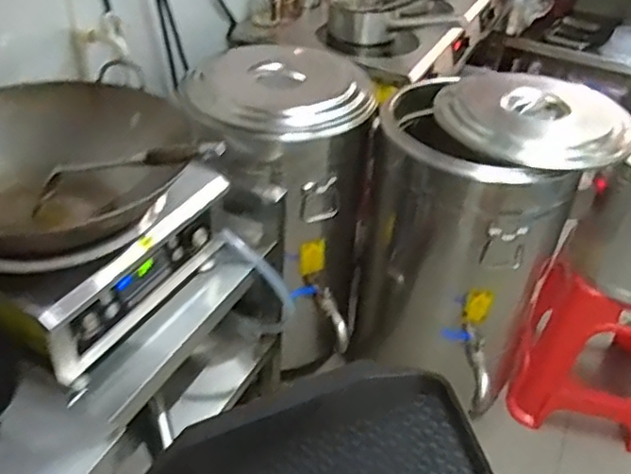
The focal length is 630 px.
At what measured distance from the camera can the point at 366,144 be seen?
4.662ft

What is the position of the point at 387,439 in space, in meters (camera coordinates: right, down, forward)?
(0.059, 0.167, 0.524)

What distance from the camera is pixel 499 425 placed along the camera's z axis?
1.707 m

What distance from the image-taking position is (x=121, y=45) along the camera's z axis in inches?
53.14

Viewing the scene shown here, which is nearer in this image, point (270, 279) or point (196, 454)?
point (196, 454)

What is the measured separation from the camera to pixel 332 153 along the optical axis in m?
1.383

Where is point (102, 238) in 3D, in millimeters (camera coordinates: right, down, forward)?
(-319, 2, 958)

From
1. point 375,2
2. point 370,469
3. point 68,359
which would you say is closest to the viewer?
point 370,469

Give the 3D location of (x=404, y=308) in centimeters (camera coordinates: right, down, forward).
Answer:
(21.1, 16.9, 150.0)

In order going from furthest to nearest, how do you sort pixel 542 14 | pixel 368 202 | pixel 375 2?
pixel 542 14, pixel 375 2, pixel 368 202

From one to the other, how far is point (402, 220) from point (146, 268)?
2.035ft

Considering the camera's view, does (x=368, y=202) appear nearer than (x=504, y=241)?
No

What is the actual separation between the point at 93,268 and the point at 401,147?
691 mm

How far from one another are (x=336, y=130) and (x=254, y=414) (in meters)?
0.873

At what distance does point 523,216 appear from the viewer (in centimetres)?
125.2

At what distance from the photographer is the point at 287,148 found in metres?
1.321

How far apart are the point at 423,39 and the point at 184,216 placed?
39.56 inches

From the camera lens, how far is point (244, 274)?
122.6 centimetres

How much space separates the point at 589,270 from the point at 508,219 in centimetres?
36.0

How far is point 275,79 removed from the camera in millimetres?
1445

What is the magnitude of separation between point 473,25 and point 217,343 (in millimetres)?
1306

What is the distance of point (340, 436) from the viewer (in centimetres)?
53.7

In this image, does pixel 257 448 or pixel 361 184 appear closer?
pixel 257 448
